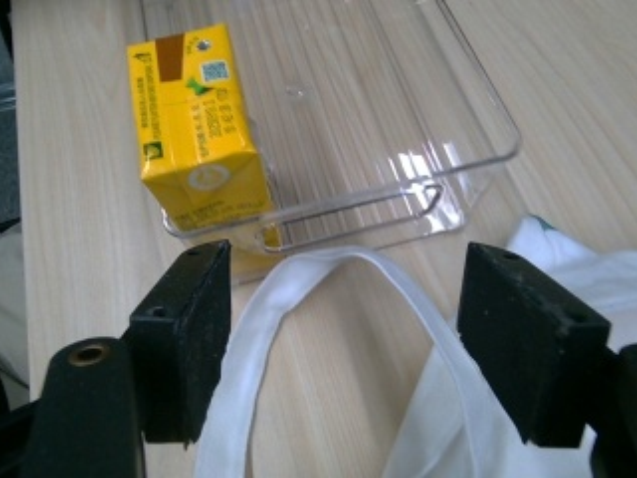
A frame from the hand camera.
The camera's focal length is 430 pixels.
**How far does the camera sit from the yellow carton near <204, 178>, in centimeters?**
15.1 centimeters

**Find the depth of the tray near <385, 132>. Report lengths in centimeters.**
28.1 centimeters

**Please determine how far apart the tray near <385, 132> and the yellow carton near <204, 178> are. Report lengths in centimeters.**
16.4 centimeters

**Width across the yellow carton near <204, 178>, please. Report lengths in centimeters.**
3.7 centimeters

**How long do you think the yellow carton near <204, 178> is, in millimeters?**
74 millimeters

